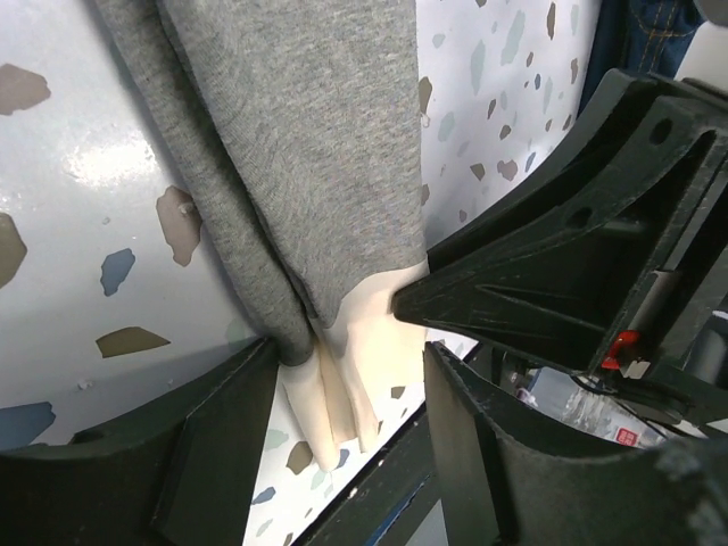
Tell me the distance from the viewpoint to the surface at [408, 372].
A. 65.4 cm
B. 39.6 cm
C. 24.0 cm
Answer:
C
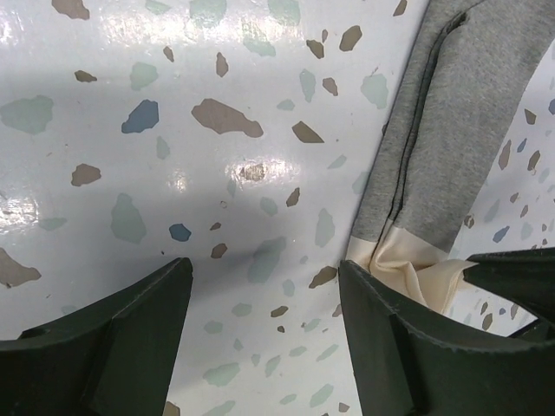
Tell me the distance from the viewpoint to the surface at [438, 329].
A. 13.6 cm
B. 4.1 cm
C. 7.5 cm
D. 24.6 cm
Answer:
C
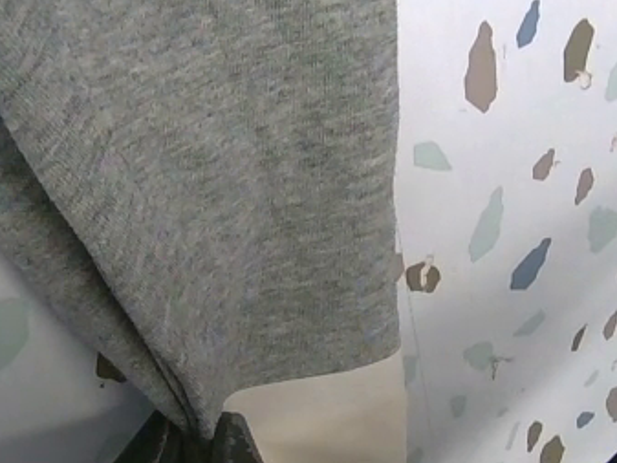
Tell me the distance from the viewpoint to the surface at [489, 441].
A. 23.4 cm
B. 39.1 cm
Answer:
A
